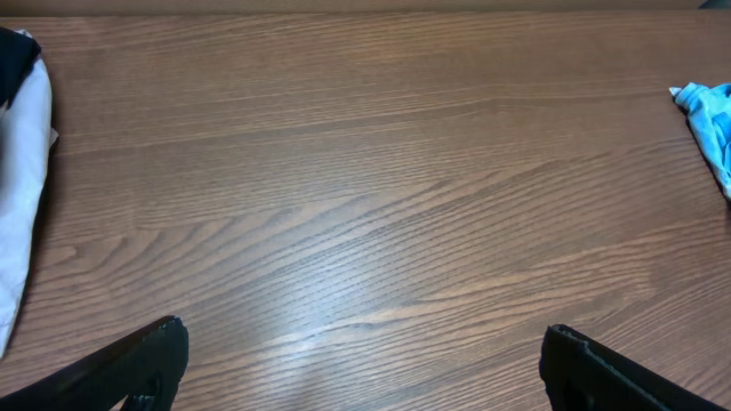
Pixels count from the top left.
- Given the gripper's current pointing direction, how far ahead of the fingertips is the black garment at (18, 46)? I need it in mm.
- 270 millimetres
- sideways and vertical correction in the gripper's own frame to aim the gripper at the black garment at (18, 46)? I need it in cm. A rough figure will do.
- 30 centimetres left, 6 centimetres up
